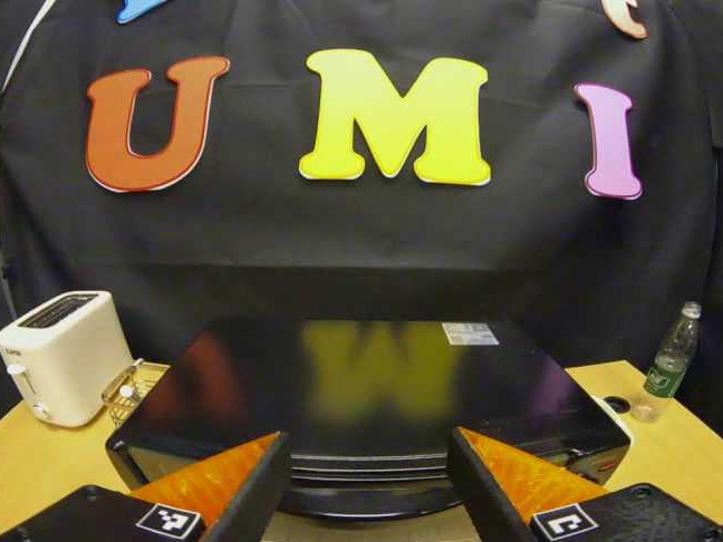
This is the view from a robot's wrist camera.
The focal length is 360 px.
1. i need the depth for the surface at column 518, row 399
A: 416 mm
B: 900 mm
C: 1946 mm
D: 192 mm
D
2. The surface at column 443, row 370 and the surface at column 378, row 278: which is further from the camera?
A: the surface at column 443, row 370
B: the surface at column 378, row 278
B
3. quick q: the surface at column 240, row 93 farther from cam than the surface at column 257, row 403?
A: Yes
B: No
A
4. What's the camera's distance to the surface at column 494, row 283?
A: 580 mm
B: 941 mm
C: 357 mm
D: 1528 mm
A
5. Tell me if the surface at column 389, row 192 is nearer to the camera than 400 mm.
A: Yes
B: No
B
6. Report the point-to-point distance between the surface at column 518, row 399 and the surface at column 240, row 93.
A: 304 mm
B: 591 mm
B
